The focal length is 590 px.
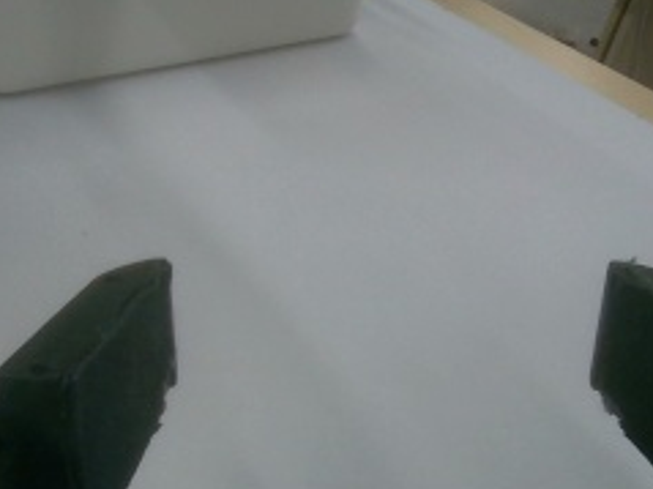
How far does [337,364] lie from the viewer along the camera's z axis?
0.224m

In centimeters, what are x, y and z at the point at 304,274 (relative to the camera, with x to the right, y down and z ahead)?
(-0.9, 1.3, 25.8)

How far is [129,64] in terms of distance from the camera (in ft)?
1.180

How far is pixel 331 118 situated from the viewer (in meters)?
0.356

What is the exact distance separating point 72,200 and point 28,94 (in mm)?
106

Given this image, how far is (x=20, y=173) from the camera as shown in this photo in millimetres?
289

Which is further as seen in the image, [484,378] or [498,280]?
[498,280]

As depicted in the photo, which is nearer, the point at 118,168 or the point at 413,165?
the point at 118,168

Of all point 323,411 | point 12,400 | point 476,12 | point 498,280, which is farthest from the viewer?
point 476,12

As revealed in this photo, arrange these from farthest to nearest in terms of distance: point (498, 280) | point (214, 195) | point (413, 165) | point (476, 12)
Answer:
point (476, 12)
point (413, 165)
point (214, 195)
point (498, 280)

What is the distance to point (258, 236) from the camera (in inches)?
10.77

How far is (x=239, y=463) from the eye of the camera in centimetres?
19.2

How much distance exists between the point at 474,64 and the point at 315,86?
0.129m

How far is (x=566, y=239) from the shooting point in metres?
0.294

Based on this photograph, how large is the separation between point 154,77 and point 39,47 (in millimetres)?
67

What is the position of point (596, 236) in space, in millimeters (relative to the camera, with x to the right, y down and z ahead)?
(136, -4, 298)

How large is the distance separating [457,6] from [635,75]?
1529mm

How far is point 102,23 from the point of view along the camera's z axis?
0.336 metres

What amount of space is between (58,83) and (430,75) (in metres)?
0.238

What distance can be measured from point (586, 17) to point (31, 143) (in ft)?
8.230

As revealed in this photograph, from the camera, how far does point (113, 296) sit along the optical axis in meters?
0.082

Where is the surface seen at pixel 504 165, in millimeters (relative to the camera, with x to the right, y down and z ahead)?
(101, -45, 338)

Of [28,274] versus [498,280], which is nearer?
[28,274]
